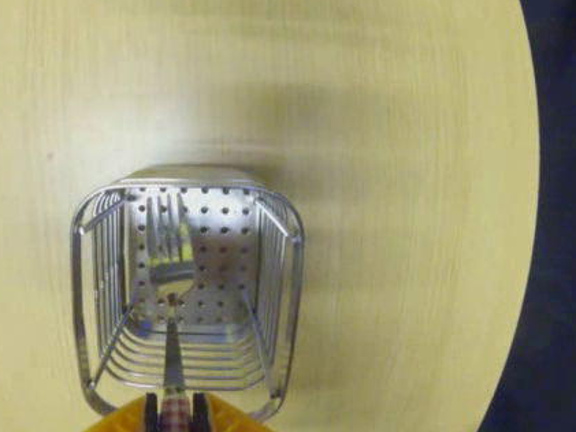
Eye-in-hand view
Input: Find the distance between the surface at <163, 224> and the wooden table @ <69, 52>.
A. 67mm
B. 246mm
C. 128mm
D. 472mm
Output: C. 128mm
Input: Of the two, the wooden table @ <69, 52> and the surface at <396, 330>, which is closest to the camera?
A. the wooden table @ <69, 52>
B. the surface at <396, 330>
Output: A. the wooden table @ <69, 52>
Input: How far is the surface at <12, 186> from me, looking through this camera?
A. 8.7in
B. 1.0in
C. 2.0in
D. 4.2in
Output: A. 8.7in
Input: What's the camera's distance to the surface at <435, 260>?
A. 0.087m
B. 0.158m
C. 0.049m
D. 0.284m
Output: D. 0.284m
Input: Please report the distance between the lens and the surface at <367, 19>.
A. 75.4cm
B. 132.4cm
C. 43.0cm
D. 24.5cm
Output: D. 24.5cm
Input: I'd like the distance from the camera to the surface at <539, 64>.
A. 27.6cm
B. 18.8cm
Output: A. 27.6cm
